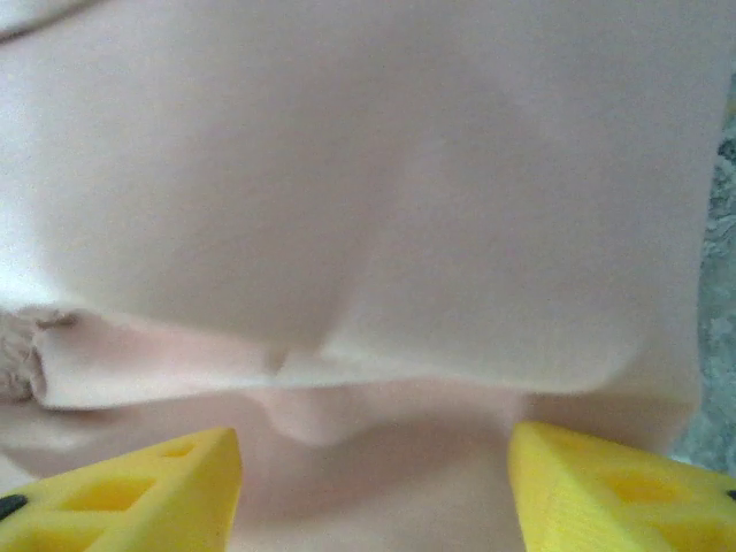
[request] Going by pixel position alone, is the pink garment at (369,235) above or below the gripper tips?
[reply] above
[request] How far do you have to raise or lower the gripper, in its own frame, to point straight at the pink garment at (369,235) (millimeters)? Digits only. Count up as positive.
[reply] 40
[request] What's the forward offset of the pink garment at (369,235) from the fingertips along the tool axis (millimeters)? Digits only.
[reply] 19
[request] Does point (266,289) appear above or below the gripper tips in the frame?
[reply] above
